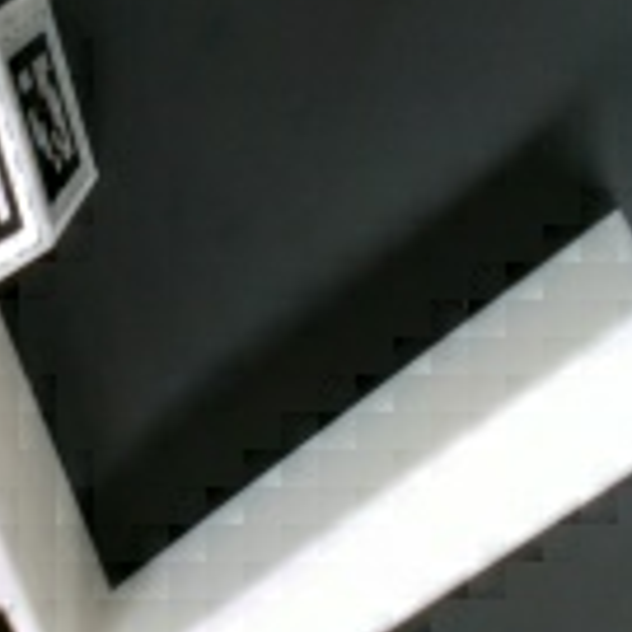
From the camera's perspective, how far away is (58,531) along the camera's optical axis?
0.660 ft

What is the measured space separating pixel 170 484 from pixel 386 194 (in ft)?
0.251

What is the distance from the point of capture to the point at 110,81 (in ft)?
0.603

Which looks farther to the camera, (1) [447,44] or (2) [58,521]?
(2) [58,521]

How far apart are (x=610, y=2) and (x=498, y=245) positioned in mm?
41

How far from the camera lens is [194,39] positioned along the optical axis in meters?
0.180

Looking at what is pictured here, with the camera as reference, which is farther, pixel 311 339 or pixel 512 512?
pixel 311 339

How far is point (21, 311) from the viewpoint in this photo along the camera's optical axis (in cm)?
19.9

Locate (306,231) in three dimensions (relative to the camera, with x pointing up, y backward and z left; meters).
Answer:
(0.012, -0.190, 0.002)

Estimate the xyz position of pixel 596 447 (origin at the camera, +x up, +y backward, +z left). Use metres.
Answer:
(-0.016, -0.166, -0.062)

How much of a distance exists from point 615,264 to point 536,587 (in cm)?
6.2

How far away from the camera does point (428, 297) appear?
0.629 ft

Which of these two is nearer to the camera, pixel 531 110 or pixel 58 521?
pixel 531 110

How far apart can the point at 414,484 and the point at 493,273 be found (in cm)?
4.0

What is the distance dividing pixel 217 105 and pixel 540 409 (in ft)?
0.285

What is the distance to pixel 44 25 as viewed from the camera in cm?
17.6

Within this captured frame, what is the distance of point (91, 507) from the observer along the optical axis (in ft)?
0.693

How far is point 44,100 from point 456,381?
10.5cm

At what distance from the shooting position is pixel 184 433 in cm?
20.5

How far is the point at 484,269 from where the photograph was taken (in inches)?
7.45

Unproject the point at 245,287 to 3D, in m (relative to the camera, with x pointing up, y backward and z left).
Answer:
(0.004, -0.194, 0.019)
